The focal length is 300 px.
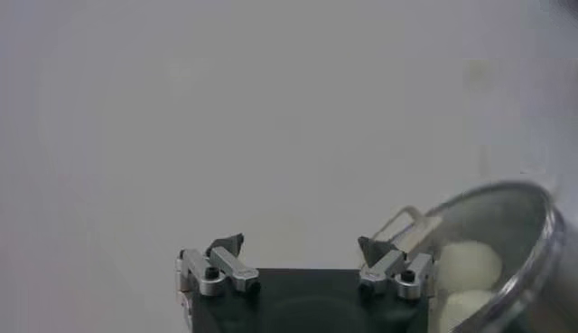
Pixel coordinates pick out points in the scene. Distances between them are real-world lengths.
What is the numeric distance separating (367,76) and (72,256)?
0.813m

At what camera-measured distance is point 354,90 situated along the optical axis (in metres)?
0.739

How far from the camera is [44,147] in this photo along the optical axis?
0.705m

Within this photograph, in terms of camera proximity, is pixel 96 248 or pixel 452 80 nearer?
pixel 96 248

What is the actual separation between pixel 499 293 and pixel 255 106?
0.622 m

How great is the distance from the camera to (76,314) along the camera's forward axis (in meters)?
0.640

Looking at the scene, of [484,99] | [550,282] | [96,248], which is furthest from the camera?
[484,99]

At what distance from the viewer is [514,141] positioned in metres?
0.705

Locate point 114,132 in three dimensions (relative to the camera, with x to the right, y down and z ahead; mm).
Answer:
(-426, -85, 714)

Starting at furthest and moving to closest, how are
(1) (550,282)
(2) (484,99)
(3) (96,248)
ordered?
1. (2) (484,99)
2. (3) (96,248)
3. (1) (550,282)

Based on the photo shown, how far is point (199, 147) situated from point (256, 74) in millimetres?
231

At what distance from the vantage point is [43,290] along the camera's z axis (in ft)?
2.137

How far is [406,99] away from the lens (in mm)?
731

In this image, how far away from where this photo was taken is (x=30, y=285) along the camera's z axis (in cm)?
65.3

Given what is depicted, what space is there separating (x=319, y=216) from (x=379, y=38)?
1.566 ft

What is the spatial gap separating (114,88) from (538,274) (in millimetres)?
851

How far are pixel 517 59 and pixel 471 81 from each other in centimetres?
13.3

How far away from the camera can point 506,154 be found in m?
0.701

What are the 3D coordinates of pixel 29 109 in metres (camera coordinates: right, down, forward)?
(-0.637, -0.140, 0.718)

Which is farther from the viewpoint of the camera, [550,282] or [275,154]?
[275,154]

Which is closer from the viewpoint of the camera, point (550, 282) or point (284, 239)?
point (550, 282)

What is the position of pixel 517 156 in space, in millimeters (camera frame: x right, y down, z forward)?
(539, -25, 699)

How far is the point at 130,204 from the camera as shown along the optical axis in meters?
0.689
